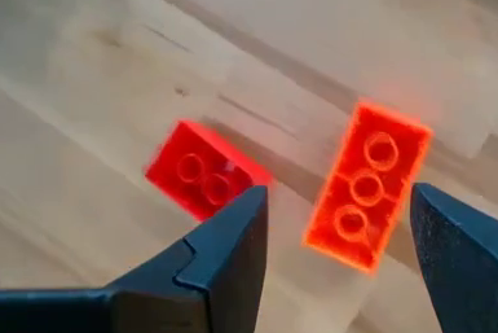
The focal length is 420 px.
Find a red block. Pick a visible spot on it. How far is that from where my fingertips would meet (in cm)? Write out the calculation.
Where the fingertips would meet: pixel (343, 201), depth ≈ 10.9 cm
Red block: pixel (199, 171), depth ≈ 18.5 cm
Forward = object depth - fingertip depth = 18.5 - 10.9 = 7.6 cm
Right of the fingertips ≈ -5.6 cm
Down from the fingertips ≈ 0.0 cm
Distance = √(forward² + right² + down²) = √(7.6² + (-5.6)² + 0.0²) = 9.4 cm
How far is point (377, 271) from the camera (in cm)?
19.0
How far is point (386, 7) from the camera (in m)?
0.188
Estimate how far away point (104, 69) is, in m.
0.211
